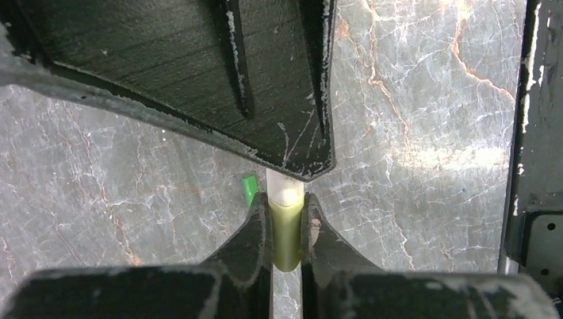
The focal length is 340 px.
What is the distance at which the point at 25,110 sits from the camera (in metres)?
0.321

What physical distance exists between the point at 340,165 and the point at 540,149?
0.157 meters

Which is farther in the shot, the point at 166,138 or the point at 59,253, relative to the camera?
the point at 59,253

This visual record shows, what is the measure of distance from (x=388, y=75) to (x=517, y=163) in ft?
0.412

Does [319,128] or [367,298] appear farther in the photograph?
[319,128]

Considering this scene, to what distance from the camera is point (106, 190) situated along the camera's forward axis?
1.070 ft

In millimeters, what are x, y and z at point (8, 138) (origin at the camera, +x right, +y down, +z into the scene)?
(-257, -20, 329)

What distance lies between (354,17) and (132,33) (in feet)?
0.761

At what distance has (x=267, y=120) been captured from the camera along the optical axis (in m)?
0.088

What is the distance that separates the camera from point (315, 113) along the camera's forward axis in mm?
96

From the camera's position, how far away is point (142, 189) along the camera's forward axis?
1.050 ft

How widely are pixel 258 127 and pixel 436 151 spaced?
22.9cm

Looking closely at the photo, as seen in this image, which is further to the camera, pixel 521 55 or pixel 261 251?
pixel 521 55

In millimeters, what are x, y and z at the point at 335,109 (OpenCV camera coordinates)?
(45, -41, 279)

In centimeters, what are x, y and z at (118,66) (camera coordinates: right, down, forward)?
(-3.1, -1.8, 6.6)

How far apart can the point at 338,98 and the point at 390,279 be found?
0.253 meters

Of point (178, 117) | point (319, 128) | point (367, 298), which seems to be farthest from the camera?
point (319, 128)

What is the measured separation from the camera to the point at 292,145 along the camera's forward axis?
0.096 meters

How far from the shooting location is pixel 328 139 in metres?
0.103

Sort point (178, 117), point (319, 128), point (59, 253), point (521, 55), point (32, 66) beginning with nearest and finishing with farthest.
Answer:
point (32, 66)
point (178, 117)
point (319, 128)
point (521, 55)
point (59, 253)

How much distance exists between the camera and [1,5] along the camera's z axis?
5.1 centimetres

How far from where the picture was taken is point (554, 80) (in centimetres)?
25.0

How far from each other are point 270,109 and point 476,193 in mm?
254
